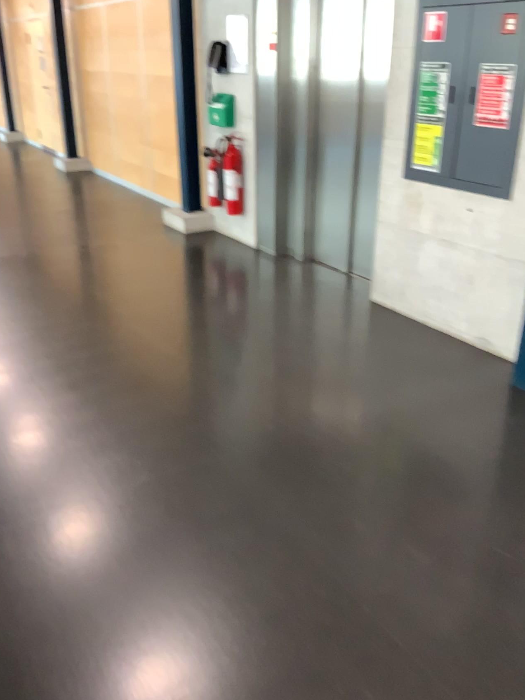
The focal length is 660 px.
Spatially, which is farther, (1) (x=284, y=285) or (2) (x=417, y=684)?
(1) (x=284, y=285)

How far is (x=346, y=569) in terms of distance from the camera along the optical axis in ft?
6.96

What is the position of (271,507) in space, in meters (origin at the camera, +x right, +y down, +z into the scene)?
(0.03, 0.58, 2.42)

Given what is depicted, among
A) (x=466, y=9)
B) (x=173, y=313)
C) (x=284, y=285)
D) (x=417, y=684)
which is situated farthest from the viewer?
(x=284, y=285)

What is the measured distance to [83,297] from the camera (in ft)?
15.1

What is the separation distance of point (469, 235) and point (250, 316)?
4.65 ft

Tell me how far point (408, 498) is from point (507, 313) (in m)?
1.51

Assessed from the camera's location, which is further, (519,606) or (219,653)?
(519,606)

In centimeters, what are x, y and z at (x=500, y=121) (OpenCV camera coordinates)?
(119, -114, 330)

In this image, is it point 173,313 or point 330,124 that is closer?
point 173,313

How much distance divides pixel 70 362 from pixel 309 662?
2278 mm

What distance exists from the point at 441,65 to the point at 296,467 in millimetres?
2342

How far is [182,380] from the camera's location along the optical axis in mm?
3376

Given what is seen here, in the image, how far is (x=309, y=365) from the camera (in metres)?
3.55

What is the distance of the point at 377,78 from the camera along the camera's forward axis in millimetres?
4434

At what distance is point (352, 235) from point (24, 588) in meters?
3.62

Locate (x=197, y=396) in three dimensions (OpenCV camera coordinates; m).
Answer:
(-0.31, 0.23, 3.22)

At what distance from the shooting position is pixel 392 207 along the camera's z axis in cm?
414

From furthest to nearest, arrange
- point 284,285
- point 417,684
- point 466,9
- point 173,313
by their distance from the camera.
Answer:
point 284,285 > point 173,313 > point 466,9 > point 417,684

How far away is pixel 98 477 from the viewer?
8.52ft

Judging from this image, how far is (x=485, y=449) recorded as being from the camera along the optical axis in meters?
2.79

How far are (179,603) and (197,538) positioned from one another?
0.98ft

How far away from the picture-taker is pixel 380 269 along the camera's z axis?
4.37 meters
